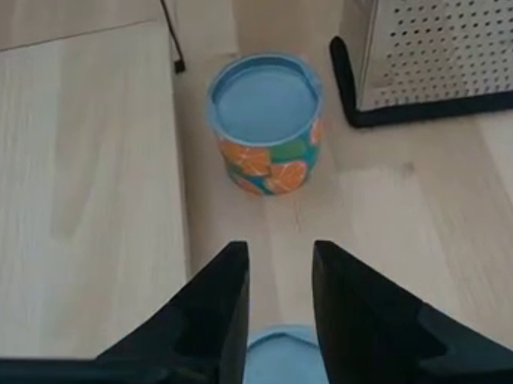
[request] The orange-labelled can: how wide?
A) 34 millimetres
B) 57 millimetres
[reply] B) 57 millimetres
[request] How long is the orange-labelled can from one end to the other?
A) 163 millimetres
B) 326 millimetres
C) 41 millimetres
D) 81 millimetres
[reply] D) 81 millimetres
